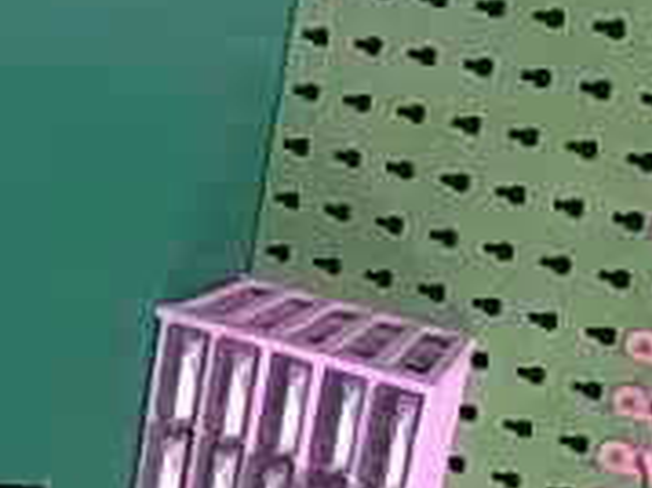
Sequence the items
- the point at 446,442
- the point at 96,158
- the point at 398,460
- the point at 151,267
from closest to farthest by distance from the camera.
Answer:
1. the point at 96,158
2. the point at 398,460
3. the point at 151,267
4. the point at 446,442

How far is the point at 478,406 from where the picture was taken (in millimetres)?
689

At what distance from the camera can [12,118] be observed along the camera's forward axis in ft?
1.39

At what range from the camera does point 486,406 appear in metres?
0.69

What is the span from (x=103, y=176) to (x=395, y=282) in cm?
28.6

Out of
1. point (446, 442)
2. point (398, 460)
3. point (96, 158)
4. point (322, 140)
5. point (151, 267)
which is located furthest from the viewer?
point (322, 140)

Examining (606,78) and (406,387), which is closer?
(406,387)

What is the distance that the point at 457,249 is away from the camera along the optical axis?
0.68 m

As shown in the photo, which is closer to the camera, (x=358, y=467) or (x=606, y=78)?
(x=358, y=467)

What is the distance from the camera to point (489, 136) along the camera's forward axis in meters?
0.65

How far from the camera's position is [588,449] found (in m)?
0.66

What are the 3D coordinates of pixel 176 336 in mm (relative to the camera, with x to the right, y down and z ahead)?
(-110, 70, 612)

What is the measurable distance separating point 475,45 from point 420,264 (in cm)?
19.4

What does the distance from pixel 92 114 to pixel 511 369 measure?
0.40m

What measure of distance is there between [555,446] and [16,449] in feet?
1.39

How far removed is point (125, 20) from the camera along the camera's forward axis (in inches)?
19.29

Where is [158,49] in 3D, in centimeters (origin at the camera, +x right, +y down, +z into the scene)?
(-10.9, -12.9, 52.9)

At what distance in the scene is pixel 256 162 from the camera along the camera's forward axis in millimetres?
706

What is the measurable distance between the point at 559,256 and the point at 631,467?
19.0 centimetres

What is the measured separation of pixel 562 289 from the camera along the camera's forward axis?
2.134 ft

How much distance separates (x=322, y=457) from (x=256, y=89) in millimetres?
306

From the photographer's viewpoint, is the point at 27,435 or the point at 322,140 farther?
the point at 322,140

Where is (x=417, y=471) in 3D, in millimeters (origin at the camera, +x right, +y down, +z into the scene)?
(66, 160, 557)
